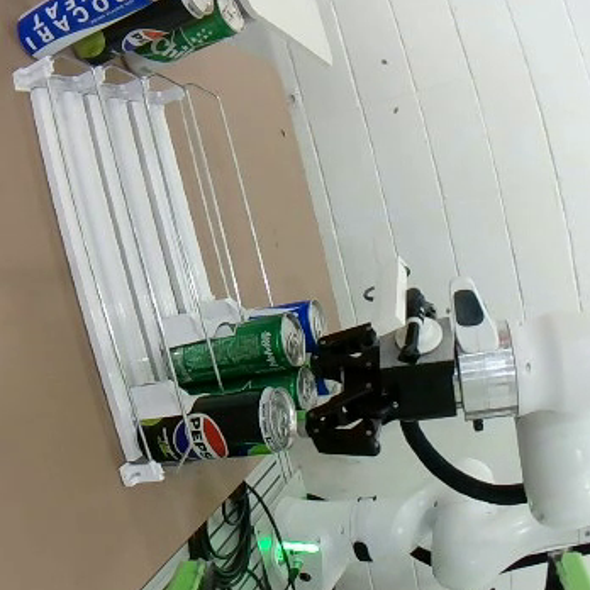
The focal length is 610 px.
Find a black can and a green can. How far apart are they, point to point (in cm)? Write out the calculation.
Black can: pixel (251, 423), depth ≈ 48.5 cm
Green can: pixel (267, 345), depth ≈ 54.1 cm
Offset in the image plane ≈ 6.5 cm
Depth offset = 54.1 − 48.5 = 5.6 cm
Distance = √(offset in the image plane² + depth offset²) = √(6.5² + 5.6²) = 8.6 cm
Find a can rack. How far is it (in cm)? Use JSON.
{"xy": [119, 180], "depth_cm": 56.3}
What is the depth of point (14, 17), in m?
0.44
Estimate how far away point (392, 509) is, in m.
1.02
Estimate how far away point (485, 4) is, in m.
1.65
